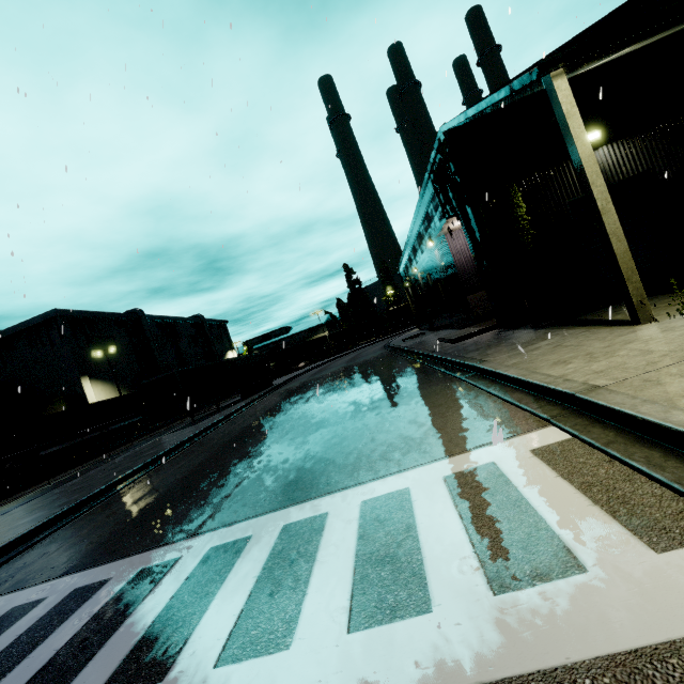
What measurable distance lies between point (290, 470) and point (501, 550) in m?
4.47

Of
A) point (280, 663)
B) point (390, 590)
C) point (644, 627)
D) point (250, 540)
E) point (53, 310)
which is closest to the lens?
point (644, 627)

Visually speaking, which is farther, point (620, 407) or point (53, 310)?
point (53, 310)

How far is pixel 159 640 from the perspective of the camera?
304cm

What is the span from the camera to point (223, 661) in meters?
2.56

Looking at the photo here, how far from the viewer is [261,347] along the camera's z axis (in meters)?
79.9

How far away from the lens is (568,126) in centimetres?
671

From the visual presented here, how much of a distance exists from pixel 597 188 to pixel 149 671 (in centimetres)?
947

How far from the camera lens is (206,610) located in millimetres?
3223

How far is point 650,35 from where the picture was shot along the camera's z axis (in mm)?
7793

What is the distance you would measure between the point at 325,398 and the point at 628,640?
12.9 m

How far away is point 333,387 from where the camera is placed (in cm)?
1711

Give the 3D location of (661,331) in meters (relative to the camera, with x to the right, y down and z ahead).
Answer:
(5.42, -0.17, 5.81)

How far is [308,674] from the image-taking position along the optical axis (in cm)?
220

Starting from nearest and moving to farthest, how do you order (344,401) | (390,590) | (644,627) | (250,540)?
(644,627), (390,590), (250,540), (344,401)

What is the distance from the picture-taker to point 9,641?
3.96 metres

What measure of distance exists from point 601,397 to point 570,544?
89.4 inches

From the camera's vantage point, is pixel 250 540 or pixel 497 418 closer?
pixel 250 540

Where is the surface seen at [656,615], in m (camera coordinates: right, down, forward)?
(1.68, 1.46, 1.83)

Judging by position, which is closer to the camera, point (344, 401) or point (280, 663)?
point (280, 663)

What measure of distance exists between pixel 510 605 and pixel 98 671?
3440 millimetres

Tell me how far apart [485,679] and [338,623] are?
1.10 meters

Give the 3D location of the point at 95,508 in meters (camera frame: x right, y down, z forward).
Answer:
(-6.69, 4.51, 9.28)
